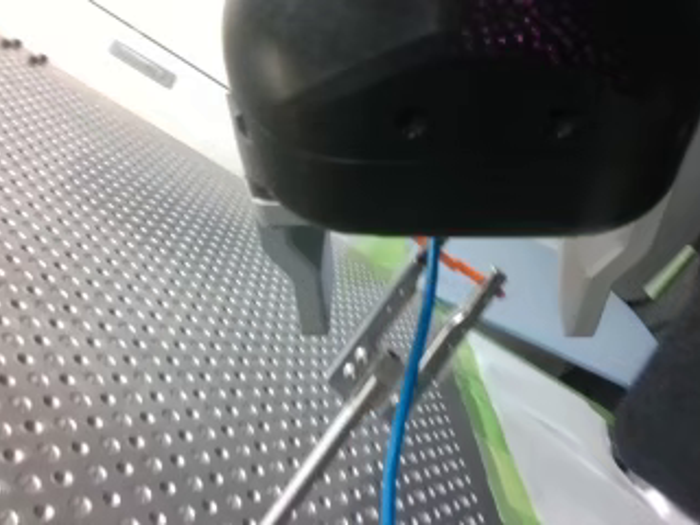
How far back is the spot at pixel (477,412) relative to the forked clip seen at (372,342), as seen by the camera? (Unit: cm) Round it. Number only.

38

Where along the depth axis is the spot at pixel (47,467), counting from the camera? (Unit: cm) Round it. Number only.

27

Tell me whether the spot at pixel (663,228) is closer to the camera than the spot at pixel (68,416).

nope

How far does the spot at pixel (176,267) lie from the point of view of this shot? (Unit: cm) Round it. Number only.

50

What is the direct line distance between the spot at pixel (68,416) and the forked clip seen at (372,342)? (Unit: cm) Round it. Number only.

16

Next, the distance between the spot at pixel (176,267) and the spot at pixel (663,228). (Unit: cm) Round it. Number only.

113

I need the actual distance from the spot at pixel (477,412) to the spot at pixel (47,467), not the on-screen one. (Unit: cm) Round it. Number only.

41

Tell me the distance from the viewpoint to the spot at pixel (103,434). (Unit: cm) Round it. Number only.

30

